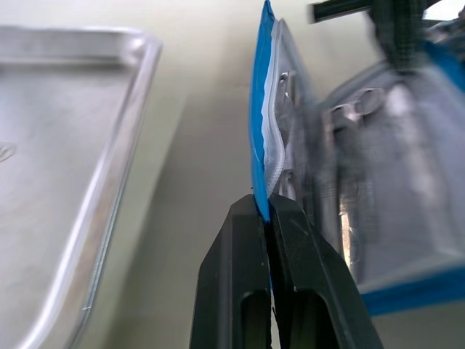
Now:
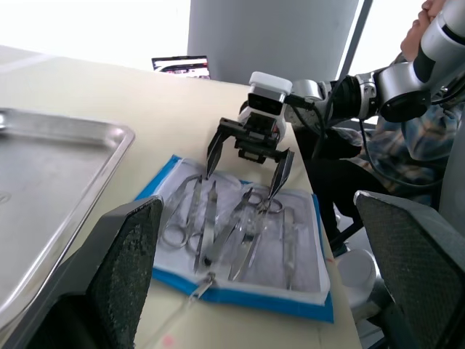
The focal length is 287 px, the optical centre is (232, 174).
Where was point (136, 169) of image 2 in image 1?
[172, 92]
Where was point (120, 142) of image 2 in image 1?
[143, 56]
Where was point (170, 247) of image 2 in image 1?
hidden
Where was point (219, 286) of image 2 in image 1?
hidden
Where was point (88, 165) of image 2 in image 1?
[107, 93]
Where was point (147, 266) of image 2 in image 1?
on the gripper
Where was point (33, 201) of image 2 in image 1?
[46, 151]
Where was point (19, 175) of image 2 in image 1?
[21, 117]
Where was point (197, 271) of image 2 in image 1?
hidden
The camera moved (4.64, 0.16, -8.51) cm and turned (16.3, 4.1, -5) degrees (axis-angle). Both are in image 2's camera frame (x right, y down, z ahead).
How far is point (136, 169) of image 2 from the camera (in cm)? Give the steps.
In image 1: (172, 92)
Lens distortion: small
Corrected for the turn = (172, 92) rotated by (-16.3, -4.1, 5) degrees = (157, 169)
Shift in x = 157 - 136 = 21 px
Pixels from centre = 157 - 232 = -75 px
Depth = (focal length * move right - pixels from centre * move ahead) / shift = (287 * 4.64 - (-75) * (-8.51)) / 21 = (1331.68 - 638.25) / 21 = 693.43 / 21 = 33.0 cm
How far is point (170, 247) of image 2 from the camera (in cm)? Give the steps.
In image 1: hidden, so can't triangulate
Depth ~ 23.7 cm
